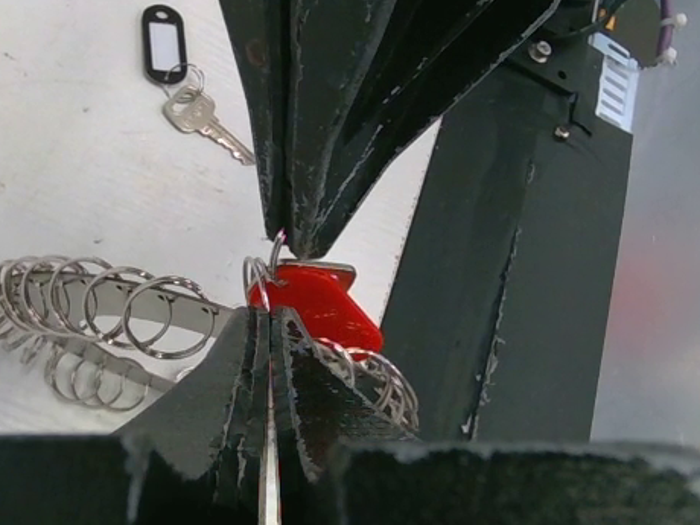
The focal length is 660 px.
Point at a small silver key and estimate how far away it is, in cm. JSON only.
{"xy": [190, 107], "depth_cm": 32.8}
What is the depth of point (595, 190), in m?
0.40
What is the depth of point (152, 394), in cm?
27.7
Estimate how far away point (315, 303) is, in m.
0.16
